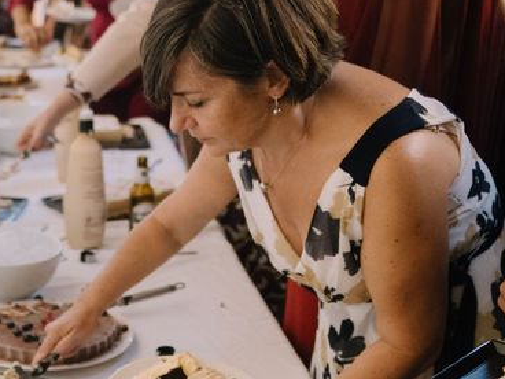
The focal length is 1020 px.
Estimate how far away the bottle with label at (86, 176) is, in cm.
225.2
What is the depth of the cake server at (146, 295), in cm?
198.9
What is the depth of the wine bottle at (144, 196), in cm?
243.6
